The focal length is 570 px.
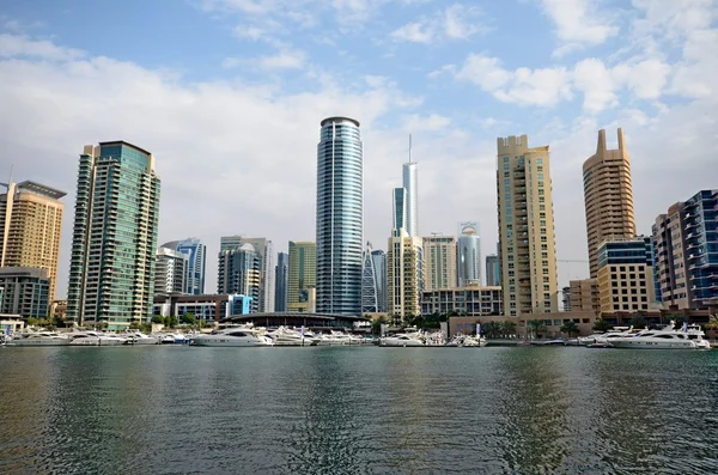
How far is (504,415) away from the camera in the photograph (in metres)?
47.5

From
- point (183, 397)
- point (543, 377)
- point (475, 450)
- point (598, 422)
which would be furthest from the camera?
point (543, 377)

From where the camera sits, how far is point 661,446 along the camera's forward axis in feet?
122

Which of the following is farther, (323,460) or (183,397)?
(183,397)

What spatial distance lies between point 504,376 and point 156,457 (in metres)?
55.7

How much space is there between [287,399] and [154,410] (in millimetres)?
13292

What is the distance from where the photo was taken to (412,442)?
3869 cm

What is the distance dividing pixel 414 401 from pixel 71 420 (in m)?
30.3

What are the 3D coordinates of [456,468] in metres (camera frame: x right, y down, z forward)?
(5.63, 13.32, 32.69)

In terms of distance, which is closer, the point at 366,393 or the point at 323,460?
the point at 323,460

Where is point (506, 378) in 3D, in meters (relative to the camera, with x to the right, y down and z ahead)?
(19.77, 18.89, 75.81)

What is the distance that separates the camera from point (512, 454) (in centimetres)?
3575

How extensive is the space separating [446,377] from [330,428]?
38.8m

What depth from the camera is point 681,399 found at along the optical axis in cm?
5647

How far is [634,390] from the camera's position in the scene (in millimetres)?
62938

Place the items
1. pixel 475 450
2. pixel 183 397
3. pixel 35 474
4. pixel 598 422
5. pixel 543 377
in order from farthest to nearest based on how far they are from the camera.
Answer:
pixel 543 377 > pixel 183 397 > pixel 598 422 > pixel 475 450 > pixel 35 474

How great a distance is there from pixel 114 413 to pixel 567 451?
1426 inches

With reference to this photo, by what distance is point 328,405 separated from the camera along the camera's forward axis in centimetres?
5331

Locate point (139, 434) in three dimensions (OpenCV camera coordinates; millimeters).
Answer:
(-15609, 14035, 40281)

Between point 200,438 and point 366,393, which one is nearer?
point 200,438

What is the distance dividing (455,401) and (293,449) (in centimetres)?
2345

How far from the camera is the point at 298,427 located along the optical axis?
4297 centimetres

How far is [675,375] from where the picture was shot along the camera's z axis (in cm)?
7919
